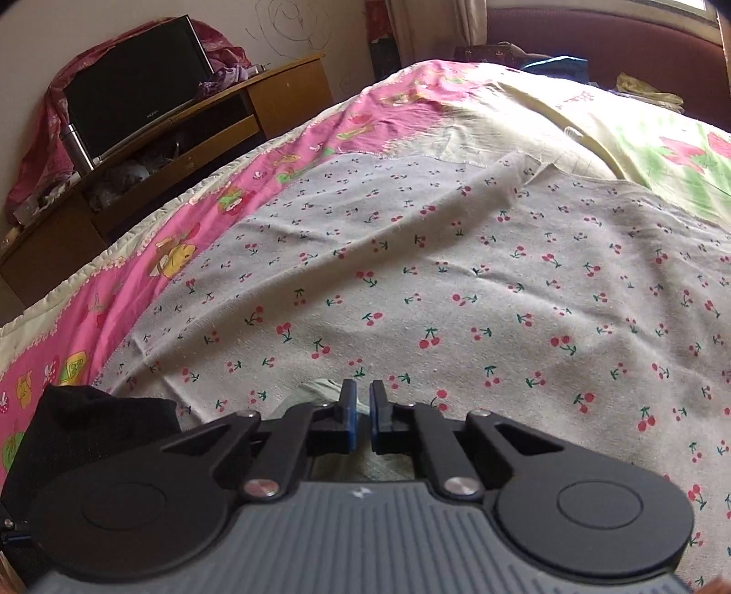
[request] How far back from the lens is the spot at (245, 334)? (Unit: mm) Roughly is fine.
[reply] 262 mm
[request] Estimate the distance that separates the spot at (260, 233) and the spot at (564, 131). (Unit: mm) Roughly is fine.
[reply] 457 mm
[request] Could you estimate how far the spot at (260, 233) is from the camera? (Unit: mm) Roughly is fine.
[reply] 354 mm
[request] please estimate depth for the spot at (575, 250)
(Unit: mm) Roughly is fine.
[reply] 246 mm
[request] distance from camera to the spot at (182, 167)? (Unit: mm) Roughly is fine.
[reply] 886 mm
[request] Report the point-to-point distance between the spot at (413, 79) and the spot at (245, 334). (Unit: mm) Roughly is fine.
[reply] 888 mm
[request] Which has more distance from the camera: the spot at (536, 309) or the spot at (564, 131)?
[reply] the spot at (564, 131)
